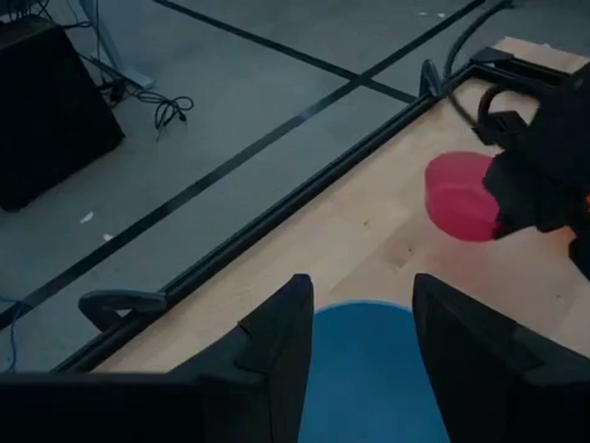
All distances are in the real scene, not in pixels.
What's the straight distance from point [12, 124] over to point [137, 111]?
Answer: 2.2 ft
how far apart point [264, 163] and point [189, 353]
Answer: 4.6 ft
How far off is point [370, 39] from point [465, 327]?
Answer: 8.7 ft
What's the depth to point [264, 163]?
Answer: 5.9 ft
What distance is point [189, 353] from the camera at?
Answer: 1.5 ft
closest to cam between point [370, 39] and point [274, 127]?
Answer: Point [274, 127]
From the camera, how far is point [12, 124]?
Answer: 5.5 ft
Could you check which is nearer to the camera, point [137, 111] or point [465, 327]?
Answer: Point [465, 327]
